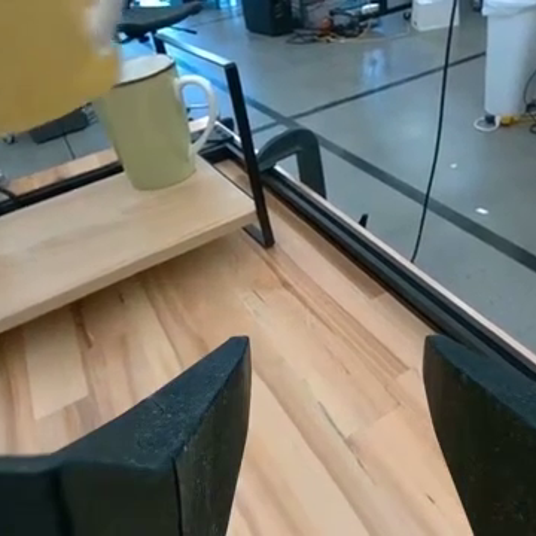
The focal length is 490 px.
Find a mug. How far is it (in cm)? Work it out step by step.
Position in the image: (140, 109)
Edge pixels: (135, 59), (188, 174)
Span in pixels = sqrt((188 - 135)**2 + (174 - 59)**2) = 127 px
True span ~ 12.4 cm
Distance = focal length * true span / span in pixels = 490 * 12.4 / 127 = 47.8 cm
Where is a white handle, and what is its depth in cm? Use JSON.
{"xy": [189, 79], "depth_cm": 43.4}
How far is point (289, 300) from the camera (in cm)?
42.9
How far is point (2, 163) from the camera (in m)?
2.872
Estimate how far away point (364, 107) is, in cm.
290.6
